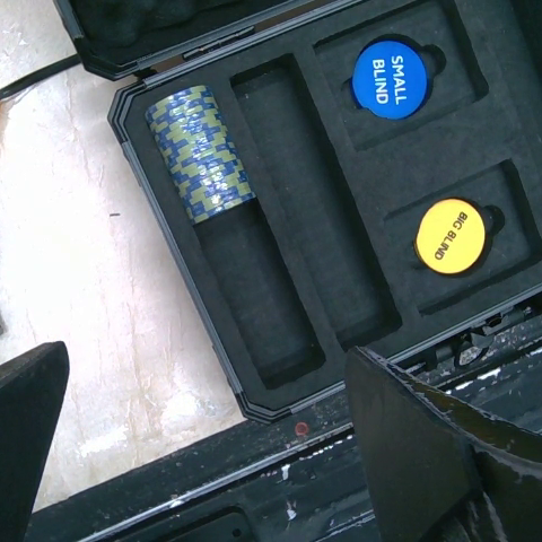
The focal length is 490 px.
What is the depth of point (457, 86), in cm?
29.9
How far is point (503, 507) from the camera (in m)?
0.063
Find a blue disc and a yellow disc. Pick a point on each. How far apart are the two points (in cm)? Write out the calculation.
Blue disc: at (391, 84), depth ≈ 30.0 cm
Yellow disc: at (451, 236), depth ≈ 31.4 cm
Gap across the image ≈ 10.3 cm
Depth gap = 31.4 - 30.0 = 1.4 cm
Distance = sqrt(gap across the image^2 + depth gap^2) = sqrt(10.3^2 + 1.4^2) = 10.4 cm
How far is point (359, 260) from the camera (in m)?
0.304
